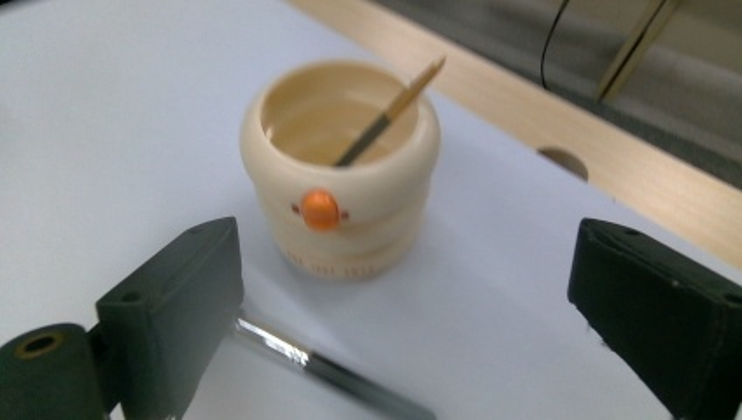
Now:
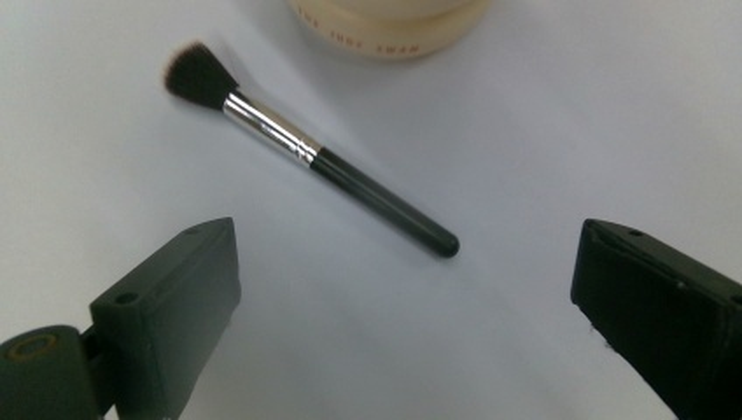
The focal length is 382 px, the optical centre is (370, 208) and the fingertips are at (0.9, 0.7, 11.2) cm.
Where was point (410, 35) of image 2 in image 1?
[366, 260]
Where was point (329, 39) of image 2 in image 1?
[312, 272]
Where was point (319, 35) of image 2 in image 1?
[305, 271]
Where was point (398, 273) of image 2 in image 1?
out of view
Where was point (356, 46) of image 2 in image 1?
[330, 273]
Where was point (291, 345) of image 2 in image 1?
out of view
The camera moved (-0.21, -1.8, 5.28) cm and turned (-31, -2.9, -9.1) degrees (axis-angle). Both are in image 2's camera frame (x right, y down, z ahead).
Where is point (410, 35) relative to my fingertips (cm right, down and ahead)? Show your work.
Same point in image 1: (366, 260)
Lens distortion: small
Corrected for the turn = (366, 260) rotated by (31, 2.9, 9.1) degrees = (395, 45)
Disparity in x = 395 - 410 = -15 px
Pixels from centre = 395 - 370 = 25 px
Depth = (focal length · move right - pixels from centre · move ahead) / disparity = (382 · (-0.21) - 25 · 5.28) / (-15) = (-80.22 - 132) / (-15) = -212.22 / (-15) = 14.1 cm
Right of the camera = (x - centre x) · depth / focal length = (410 - 370) · 14.1 / 382 = 1.5 cm
Down from the camera = (y - centre y) · depth / focal length = (35 - 208) · 14.1 / 382 = -6.4 cm
From the fingertips = (right, down, depth) - fingertips = (1.5, -6.4, 14.1) - (0.9, 0.7, 11.2) = (0.6, -7.1, 2.9) cm
Would the fingertips close on that exact spot? no
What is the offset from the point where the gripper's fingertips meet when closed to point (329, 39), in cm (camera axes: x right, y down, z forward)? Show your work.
Same point in image 1: (312, 272)
Lens distortion: small
Corrected for the turn = (312, 272) rotated by (31, 2.9, 9.1) degrees = (336, 49)
Disparity in y = 49 - 39 = 10 px
Pixels from centre = 49 - 208 = -159 px
Depth = (focal length · move down - pixels from centre · move ahead) / disparity = (382 · (-1.8) - (-159) · 5.28) / 10 = (-687.6 - (-839.52)) / 10 = 151.92 / 10 = 15.2 cm
Right of the camera = (x - centre x) · depth / focal length = (329 - 370) · 15.2 / 382 = -1.6 cm
Down from the camera = (y - centre y) · depth / focal length = (39 - 208) · 15.2 / 382 = -6.7 cm
From the fingertips = (right, down, depth) - fingertips = (-1.6, -6.7, 15.2) - (0.9, 0.7, 11.2) = (-2.5, -7.4, 4.0) cm
Would the fingertips close on that exact spot? no
